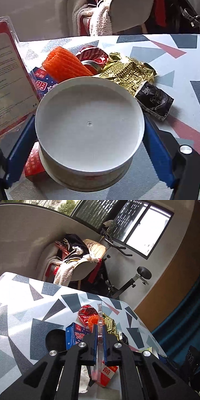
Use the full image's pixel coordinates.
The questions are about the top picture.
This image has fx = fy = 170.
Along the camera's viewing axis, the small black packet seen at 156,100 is 27 centimeters out.
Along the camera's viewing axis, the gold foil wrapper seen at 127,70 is 32 centimeters out.
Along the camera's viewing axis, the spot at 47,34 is 122 centimeters out.
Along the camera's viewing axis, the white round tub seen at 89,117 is 11 centimeters out.
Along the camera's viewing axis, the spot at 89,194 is 20 centimeters out.
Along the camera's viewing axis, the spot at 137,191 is 19 centimeters out.
